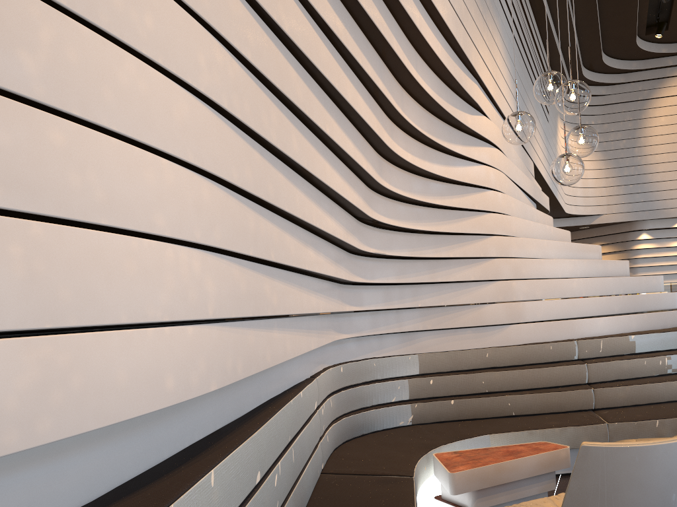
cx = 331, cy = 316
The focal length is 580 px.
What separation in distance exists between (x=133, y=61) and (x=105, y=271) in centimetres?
43

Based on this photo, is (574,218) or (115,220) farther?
(574,218)

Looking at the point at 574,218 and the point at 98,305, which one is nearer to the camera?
the point at 98,305

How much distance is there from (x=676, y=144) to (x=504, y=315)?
907 cm

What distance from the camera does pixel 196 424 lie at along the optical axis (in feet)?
5.57

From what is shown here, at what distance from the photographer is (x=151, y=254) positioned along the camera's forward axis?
1.19 meters

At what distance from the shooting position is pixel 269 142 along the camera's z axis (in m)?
1.81

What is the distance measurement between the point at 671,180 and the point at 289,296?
11677mm

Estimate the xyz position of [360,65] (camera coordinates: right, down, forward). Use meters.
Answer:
(0.13, -1.11, 2.58)

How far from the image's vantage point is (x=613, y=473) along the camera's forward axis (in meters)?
1.99

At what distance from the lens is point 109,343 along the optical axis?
1.05 m

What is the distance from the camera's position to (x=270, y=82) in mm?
1809

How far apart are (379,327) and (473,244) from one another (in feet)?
3.36

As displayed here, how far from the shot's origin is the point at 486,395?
4496mm

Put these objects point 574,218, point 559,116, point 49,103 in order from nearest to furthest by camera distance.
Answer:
point 49,103 → point 559,116 → point 574,218

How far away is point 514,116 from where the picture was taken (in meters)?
2.96

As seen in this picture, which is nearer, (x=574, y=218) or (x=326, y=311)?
(x=326, y=311)

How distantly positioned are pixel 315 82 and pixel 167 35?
1.07 metres

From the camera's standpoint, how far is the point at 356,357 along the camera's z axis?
165 inches

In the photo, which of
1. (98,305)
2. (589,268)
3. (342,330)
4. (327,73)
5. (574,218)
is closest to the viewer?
(98,305)

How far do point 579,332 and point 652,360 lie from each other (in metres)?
0.61

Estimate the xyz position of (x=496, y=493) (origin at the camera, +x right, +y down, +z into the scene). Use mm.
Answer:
(923, 995, 3271)

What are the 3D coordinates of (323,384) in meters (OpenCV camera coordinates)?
(-0.05, 0.40, 3.46)
